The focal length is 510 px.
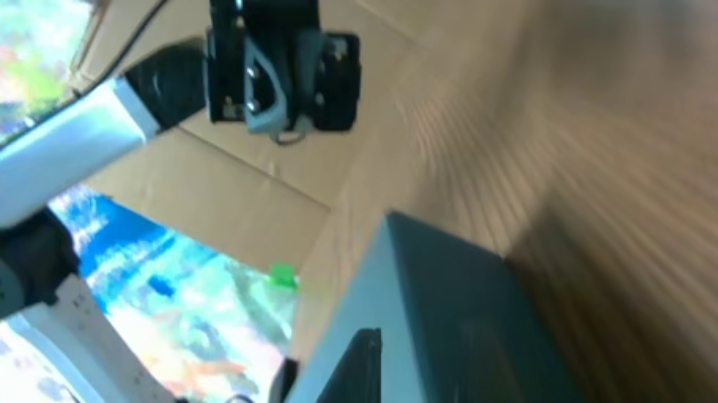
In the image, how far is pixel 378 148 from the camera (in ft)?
2.828

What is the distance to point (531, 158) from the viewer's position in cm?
35.0

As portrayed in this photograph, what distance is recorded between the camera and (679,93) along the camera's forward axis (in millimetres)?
235

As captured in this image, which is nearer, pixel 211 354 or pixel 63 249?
pixel 63 249

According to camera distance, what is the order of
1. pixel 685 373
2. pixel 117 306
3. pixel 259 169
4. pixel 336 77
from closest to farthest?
1. pixel 685 373
2. pixel 336 77
3. pixel 259 169
4. pixel 117 306

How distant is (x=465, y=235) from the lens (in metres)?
0.399

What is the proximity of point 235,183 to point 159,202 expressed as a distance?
0.164 meters

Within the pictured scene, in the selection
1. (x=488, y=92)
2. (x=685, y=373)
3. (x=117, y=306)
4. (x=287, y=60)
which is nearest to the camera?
(x=685, y=373)

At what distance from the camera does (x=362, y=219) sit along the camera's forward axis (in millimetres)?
760

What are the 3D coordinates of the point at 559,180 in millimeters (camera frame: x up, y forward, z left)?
(13, 304, -121)

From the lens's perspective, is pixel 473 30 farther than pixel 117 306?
No

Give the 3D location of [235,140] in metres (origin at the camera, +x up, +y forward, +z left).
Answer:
(0.122, 1.022, 0.245)

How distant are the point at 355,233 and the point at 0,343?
973mm

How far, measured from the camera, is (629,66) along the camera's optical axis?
0.282 meters

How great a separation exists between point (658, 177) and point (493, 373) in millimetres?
192

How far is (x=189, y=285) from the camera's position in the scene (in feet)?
3.834

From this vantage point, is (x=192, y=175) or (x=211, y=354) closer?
(x=192, y=175)

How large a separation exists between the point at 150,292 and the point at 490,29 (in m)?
0.957

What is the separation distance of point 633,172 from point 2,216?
1.558ft

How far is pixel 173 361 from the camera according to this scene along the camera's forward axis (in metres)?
1.242

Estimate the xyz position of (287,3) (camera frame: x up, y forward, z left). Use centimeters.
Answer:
(12.5, 31.9, 4.5)

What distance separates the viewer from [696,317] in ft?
0.599

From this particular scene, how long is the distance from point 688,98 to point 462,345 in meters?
0.155
